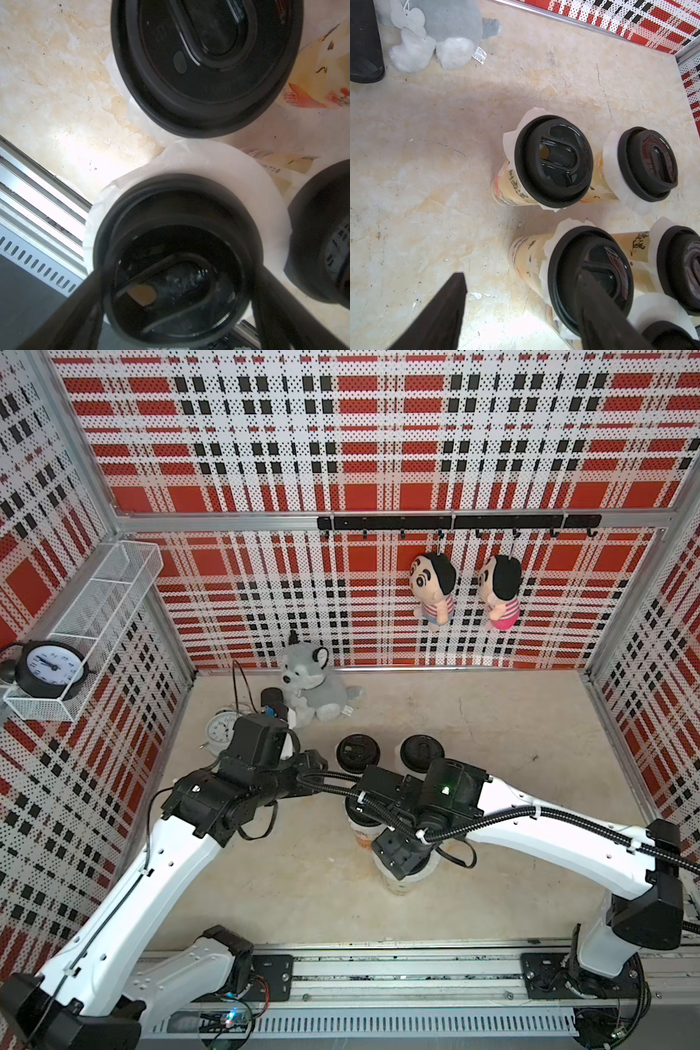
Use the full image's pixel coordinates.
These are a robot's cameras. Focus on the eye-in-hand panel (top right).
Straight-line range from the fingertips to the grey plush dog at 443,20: 13.2 inches.
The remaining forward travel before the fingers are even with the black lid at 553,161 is 4.5 inches.
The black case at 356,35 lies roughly 15.4 inches from the fingertips.
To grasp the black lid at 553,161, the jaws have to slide right.
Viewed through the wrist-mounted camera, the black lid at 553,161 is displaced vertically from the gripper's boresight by 0.2 inches up.
